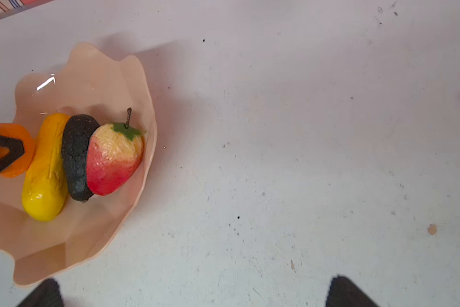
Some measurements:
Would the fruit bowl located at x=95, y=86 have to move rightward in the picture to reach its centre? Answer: yes
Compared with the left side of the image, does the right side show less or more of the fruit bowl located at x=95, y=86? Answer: less
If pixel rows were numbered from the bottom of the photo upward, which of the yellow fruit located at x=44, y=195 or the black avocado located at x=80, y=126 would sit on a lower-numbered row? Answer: the yellow fruit
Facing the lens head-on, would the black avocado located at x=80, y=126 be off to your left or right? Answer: right
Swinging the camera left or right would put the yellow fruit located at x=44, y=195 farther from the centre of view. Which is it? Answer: right
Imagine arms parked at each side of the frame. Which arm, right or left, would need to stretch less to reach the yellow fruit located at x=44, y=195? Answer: left
